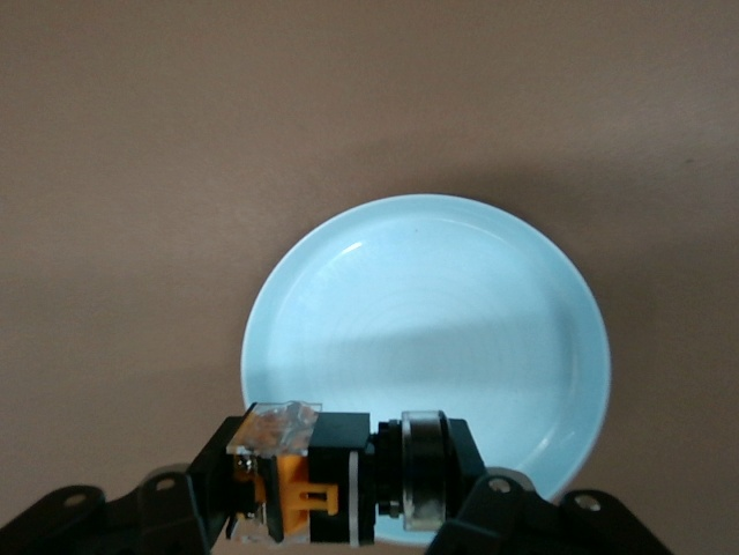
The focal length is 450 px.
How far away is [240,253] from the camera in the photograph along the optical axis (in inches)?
9.55

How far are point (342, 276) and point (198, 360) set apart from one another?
9.8 cm

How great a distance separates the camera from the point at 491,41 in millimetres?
219

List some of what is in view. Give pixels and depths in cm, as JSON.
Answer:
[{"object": "orange switch", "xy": [296, 502], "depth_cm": 12.0}, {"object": "blue plate", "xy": [463, 290], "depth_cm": 23.0}]

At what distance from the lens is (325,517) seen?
120mm

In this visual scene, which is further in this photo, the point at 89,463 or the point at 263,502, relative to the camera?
the point at 89,463

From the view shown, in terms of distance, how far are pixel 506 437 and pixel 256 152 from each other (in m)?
0.20

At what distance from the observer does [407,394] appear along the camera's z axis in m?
0.24

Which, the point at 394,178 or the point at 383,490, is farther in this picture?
the point at 394,178

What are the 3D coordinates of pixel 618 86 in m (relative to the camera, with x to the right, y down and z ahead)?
(0.121, -0.097, 0.219)

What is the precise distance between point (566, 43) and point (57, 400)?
1.119 feet

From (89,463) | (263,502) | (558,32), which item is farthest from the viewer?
(89,463)

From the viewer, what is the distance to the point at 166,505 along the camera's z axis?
0.10m

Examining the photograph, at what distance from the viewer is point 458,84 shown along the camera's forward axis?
0.22 m

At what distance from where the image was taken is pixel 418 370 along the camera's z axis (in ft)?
0.79

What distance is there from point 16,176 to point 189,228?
0.328 ft

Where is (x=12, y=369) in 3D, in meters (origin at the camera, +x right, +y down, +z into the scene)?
(-0.212, 0.051, 0.261)

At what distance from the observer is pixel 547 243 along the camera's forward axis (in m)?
0.22
